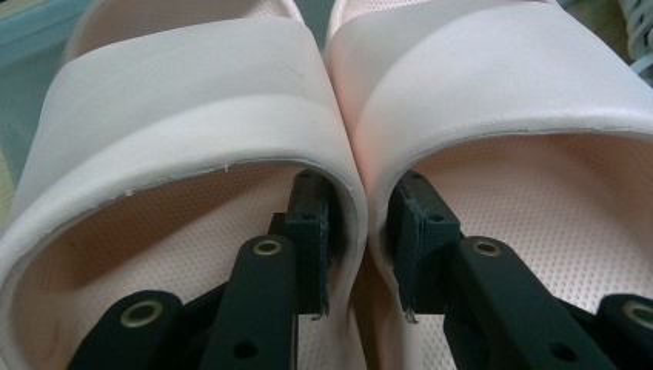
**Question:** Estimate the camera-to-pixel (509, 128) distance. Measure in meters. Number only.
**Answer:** 0.085

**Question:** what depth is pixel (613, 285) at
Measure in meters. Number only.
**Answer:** 0.117

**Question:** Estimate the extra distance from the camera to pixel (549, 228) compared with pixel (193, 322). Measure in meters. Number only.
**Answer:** 0.069

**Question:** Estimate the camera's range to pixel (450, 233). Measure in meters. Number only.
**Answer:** 0.075

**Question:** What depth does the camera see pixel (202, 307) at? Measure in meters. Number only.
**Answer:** 0.064

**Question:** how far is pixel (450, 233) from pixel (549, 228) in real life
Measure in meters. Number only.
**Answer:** 0.083

